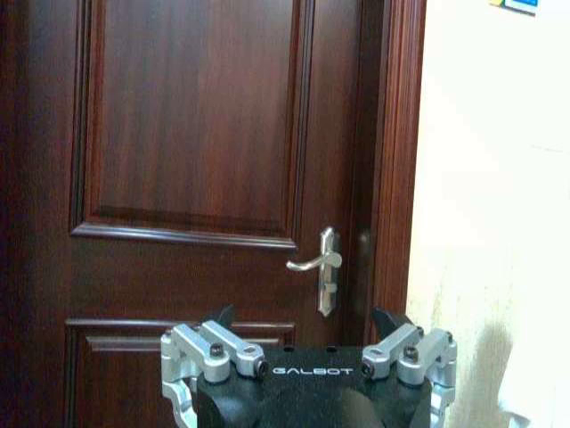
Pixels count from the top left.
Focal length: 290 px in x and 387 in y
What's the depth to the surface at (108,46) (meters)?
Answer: 0.545 m
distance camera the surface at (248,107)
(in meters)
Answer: 0.601 m
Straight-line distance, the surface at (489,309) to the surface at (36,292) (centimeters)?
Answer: 90.1 cm
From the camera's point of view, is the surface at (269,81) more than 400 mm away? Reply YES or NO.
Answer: YES
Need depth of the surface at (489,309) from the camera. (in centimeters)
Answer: 61.1 cm
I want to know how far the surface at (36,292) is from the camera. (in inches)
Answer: 21.0 in
